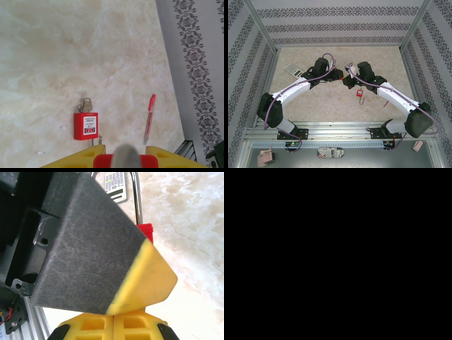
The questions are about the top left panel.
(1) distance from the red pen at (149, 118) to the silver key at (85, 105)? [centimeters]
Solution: 22.2 centimeters
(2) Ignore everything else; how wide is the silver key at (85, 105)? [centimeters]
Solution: 2.4 centimeters
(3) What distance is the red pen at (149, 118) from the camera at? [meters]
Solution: 0.493 meters
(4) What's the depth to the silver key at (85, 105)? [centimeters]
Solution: 32.7 centimeters
